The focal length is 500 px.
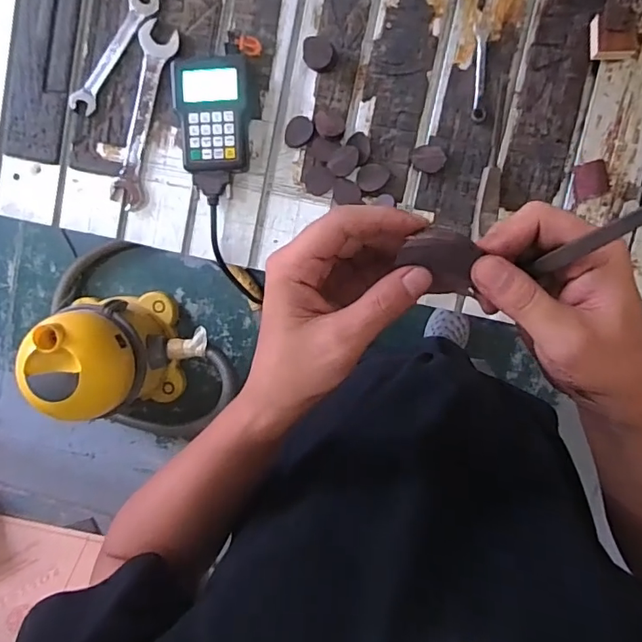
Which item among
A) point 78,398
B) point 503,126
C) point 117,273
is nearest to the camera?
point 503,126

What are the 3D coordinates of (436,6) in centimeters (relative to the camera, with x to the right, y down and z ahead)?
(15.4, -41.9, 67.0)

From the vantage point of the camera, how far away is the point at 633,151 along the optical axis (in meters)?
0.666

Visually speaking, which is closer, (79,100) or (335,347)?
(335,347)

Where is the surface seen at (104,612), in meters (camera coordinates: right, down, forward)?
(-0.124, 0.167, 0.288)

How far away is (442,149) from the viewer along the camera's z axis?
68.1 centimetres

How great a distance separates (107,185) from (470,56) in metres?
0.540

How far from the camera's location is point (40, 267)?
5.015 feet

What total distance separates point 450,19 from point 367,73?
127 mm

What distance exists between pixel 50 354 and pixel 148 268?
458 millimetres

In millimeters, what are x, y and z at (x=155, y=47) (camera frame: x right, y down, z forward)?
(-230, -380, 698)

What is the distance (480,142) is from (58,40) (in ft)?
2.001

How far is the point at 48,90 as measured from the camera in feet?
2.366

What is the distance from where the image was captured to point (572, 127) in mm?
671

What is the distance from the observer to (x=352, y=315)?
257mm

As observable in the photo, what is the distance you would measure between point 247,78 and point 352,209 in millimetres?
531

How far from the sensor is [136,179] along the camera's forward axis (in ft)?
2.380

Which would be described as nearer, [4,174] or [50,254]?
[4,174]

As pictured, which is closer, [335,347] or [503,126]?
[335,347]

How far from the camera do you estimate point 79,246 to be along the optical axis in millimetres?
1495

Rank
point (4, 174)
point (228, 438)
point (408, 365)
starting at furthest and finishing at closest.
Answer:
point (4, 174) → point (408, 365) → point (228, 438)

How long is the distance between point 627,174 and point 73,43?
2.579 ft

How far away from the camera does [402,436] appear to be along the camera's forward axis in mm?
358
